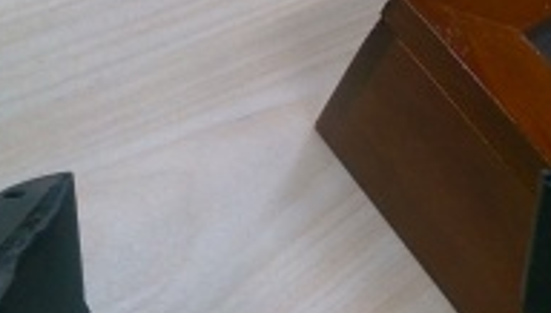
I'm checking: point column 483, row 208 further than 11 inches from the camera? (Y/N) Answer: N.
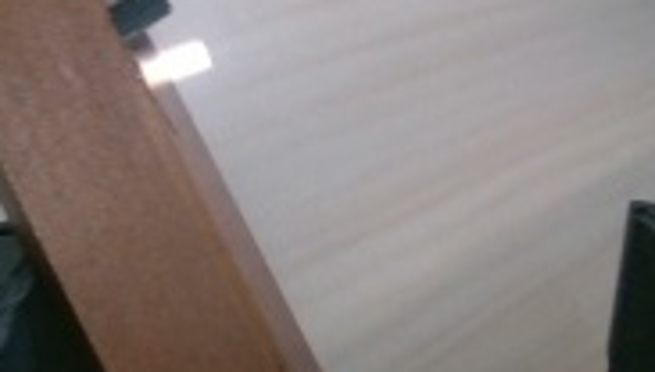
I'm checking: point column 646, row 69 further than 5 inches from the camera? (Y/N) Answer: Y.
